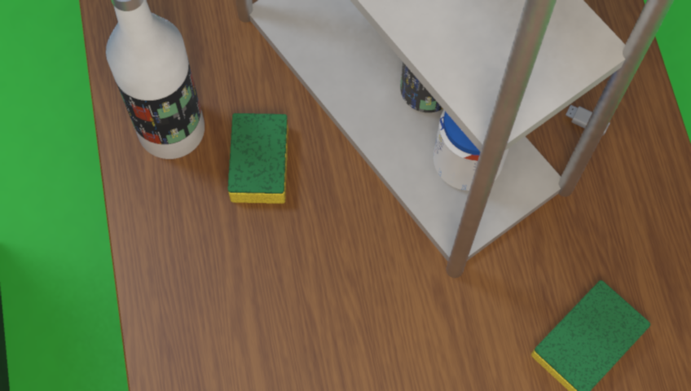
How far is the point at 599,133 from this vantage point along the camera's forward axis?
110.7cm

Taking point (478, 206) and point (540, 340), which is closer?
point (478, 206)

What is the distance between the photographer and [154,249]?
48.81 inches

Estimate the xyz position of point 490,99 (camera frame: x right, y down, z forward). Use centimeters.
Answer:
(12.1, -8.0, 95.6)

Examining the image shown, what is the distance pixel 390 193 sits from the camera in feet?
4.150

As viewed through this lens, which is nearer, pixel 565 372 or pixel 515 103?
pixel 515 103

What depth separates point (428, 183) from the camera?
125.3 cm

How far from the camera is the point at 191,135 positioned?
1249 millimetres

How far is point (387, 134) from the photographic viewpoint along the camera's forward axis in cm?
127.4

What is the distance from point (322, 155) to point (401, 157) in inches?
3.51

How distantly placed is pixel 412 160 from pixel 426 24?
301 millimetres

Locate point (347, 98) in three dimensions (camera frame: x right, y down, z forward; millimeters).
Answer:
(2, -109, 1289)

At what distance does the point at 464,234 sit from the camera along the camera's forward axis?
3.604 ft

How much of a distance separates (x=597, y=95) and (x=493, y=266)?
24.2 centimetres

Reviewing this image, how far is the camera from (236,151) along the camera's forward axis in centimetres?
124.3

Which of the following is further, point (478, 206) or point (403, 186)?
point (403, 186)

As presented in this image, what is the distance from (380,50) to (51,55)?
1.139 m
